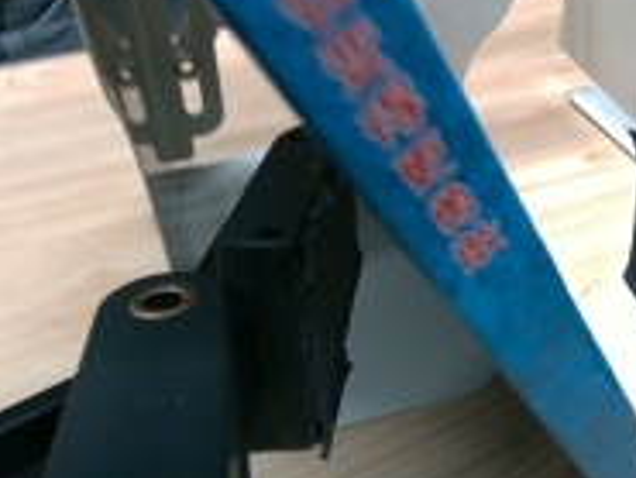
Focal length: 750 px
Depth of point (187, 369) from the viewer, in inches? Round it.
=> It's roughly 3 inches from the lens.
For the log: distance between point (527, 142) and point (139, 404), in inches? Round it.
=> Roughly 11 inches.
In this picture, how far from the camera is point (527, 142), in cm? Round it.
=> I'd say 31 centimetres.
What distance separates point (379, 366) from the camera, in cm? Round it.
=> I'd estimate 23 centimetres.
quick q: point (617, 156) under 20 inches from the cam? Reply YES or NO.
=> YES
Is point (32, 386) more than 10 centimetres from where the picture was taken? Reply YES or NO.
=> YES
